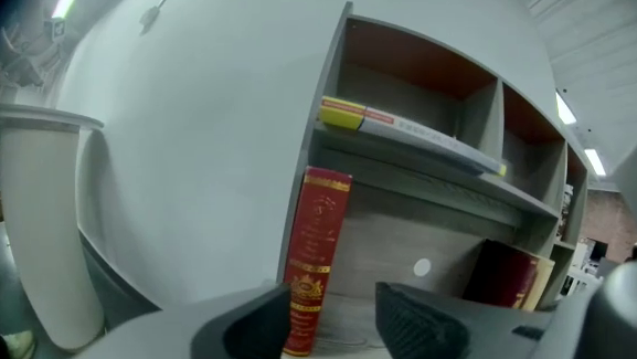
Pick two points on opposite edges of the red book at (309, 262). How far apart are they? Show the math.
Physical span ≈ 4.9 cm
Edge pixels: (288, 257), (330, 267)
Apparent span = √((330 - 288)² + (267 - 257)²) = 43 px
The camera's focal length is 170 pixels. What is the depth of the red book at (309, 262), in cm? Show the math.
Distance from the camera = focal length · physical span / apparent span = 170 · 4.9 / 43 = 19.4 cm
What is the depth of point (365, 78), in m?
0.318
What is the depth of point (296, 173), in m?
0.219
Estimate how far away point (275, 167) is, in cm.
22.0
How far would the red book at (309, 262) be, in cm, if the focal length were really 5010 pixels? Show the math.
Distance from the camera = focal length · physical span / apparent span = 5010 · 4.9 / 43 = 570.9 cm
